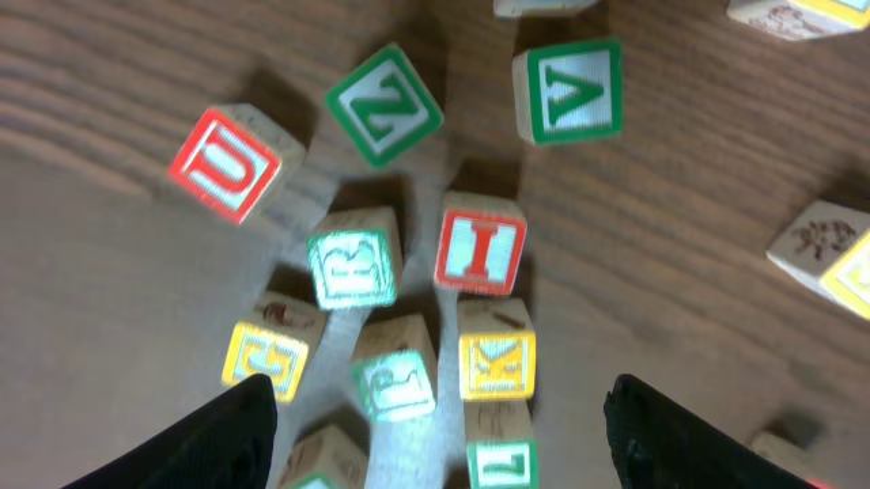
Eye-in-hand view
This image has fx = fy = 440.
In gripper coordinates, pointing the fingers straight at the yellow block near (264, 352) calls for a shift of 2.7 inches left and 1.6 inches down.
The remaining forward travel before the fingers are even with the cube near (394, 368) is 2.6 inches.
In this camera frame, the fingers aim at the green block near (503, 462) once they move down.
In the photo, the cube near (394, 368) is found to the left of the gripper.
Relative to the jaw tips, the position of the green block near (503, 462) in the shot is lower.
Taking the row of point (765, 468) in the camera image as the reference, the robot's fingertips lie above it.
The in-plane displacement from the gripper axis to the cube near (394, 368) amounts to 0.6 inches left and 1.9 inches down.
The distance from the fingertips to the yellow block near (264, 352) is 4.1 inches.
